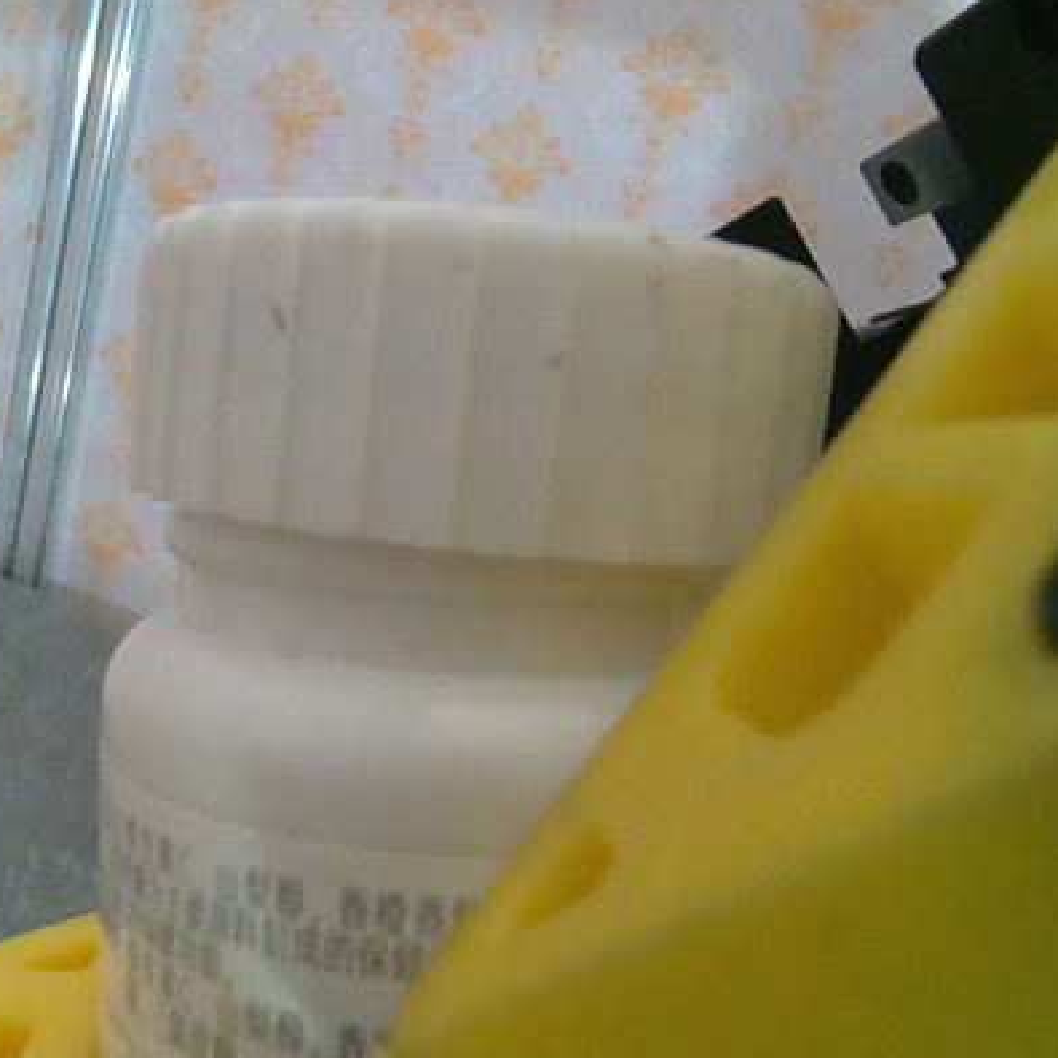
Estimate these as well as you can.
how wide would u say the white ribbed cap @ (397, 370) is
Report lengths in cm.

Approximately 1.6 cm.

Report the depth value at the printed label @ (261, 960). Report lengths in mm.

Approximately 53 mm.

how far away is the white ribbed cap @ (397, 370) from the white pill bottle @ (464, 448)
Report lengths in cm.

Approximately 0.5 cm.

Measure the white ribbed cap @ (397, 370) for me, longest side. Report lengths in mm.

Approximately 39 mm.

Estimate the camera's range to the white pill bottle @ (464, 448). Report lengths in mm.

Approximately 50 mm.

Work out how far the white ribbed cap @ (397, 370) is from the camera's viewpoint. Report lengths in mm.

Approximately 49 mm.

